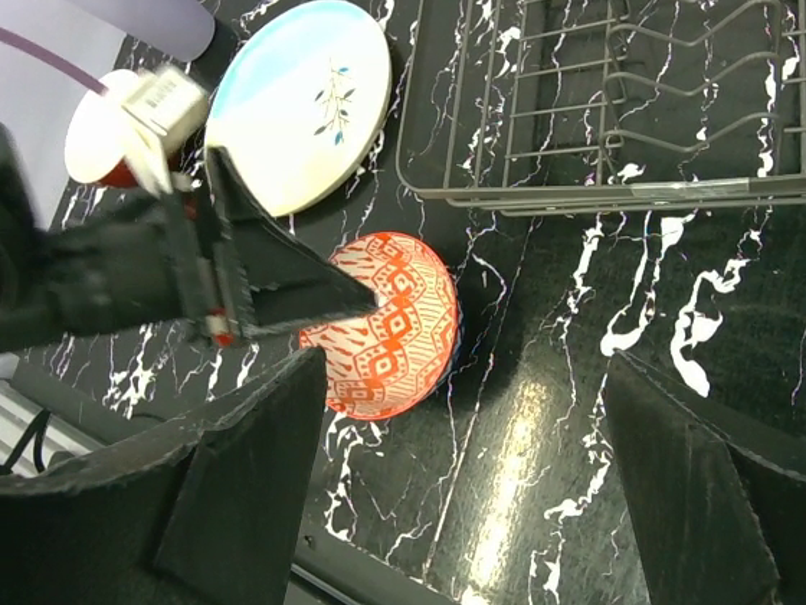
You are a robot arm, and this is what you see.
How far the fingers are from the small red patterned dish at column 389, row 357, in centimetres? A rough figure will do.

19 cm

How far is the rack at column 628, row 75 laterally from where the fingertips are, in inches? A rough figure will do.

right 4 in

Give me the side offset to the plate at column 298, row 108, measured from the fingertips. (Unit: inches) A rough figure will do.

left 6 in

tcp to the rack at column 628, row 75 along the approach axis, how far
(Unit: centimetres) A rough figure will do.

26 cm

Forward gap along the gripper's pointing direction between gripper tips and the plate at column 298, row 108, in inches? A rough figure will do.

14 in

